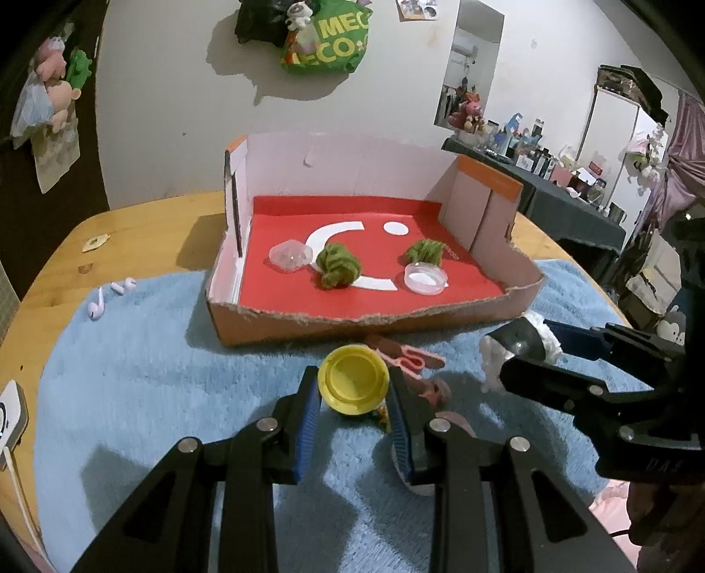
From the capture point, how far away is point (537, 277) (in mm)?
214

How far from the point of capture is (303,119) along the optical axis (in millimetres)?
1007

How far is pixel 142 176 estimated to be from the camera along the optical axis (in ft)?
3.10

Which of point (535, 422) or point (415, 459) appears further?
point (535, 422)

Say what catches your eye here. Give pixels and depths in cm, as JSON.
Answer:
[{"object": "round yellow plastic lid", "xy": [354, 385], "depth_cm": 11.1}]

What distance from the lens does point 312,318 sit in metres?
0.15

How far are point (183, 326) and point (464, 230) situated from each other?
1.097 ft

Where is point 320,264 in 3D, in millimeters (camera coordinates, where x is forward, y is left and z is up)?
(237, 29, 36)

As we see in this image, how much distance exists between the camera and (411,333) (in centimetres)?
20.8

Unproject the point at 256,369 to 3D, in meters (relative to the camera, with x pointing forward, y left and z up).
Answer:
(0.170, 0.064, -0.043)

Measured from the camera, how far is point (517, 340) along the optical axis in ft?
0.41

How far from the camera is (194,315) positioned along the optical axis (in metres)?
0.19

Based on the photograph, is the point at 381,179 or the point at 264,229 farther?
the point at 381,179

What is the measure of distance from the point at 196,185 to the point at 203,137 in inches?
10.04

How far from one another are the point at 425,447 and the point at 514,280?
0.24 metres

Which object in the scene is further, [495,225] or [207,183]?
[207,183]

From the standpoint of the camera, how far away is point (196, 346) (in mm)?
175

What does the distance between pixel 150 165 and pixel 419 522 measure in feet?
5.09
